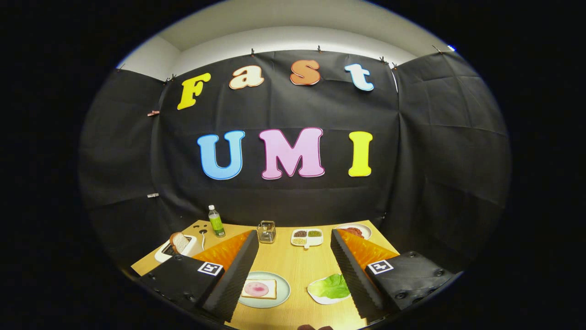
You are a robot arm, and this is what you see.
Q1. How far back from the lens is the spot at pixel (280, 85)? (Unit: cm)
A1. The camera is 78.5 centimeters from the spot at pixel (280, 85).

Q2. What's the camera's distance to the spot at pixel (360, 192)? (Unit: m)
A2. It's 0.891 meters away.

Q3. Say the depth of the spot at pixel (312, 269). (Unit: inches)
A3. I'd estimate 18.3 inches.

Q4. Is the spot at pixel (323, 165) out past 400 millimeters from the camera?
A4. yes

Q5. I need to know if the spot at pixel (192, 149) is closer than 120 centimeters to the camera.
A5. yes

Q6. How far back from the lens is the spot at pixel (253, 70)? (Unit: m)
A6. Somewhere near 0.768 meters.

